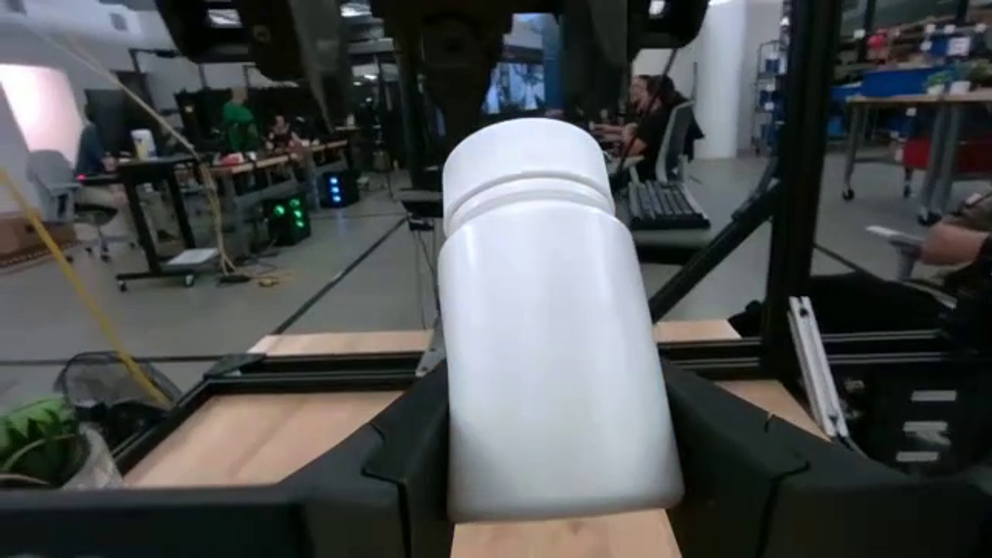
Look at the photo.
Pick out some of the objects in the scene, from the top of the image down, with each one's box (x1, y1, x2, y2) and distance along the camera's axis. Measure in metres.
- blue storage bin: [860, 67, 946, 98], 3.917 m
- green potted plant: [925, 71, 952, 95], 3.719 m
- office chair: [26, 150, 133, 262], 4.534 m
- black standing desk: [116, 155, 195, 291], 3.791 m
- black computer tower: [318, 170, 360, 208], 5.608 m
- black keyboard: [628, 181, 710, 229], 1.149 m
- black computer tower: [265, 195, 312, 246], 4.827 m
- cardboard box: [0, 212, 76, 257], 4.700 m
- green potted plant: [0, 397, 91, 488], 0.325 m

